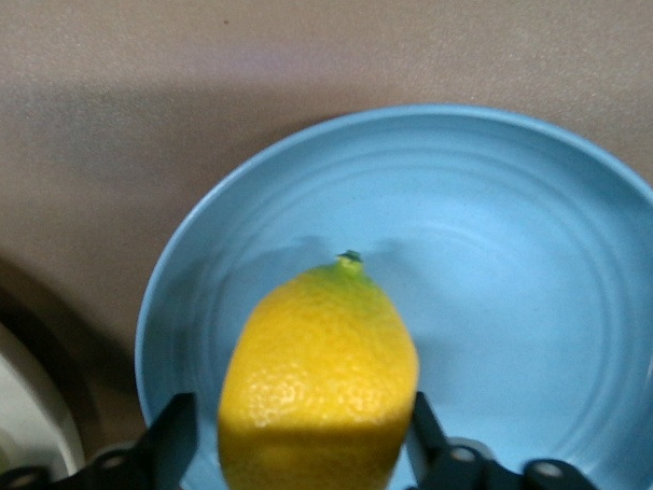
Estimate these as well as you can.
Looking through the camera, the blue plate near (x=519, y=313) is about 14.7 cm away.
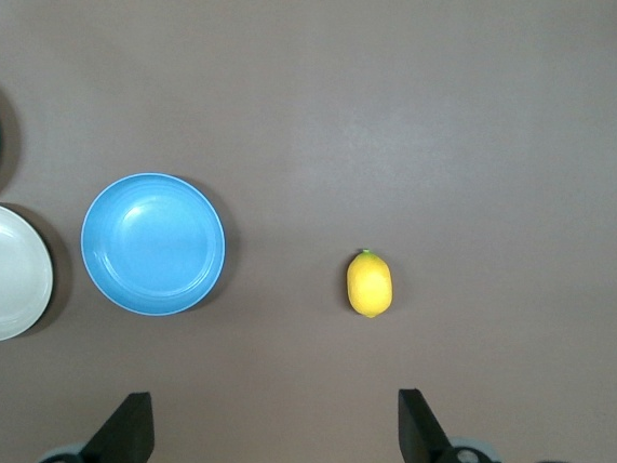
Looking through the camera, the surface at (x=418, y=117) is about 58.1 cm away.
